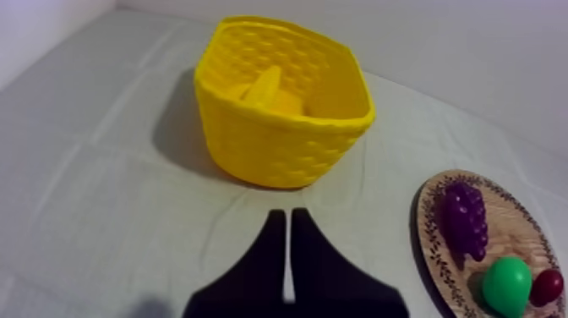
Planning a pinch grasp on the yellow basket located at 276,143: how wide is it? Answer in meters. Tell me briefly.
The real-world width of the yellow basket located at 276,143 is close to 0.176 m.
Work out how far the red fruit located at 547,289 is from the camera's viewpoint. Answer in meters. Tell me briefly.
From the lens, the red fruit located at 547,289 is about 0.322 m away.
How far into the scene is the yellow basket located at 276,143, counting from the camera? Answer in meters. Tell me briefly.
The distance between the lens and the yellow basket located at 276,143 is 0.305 m.
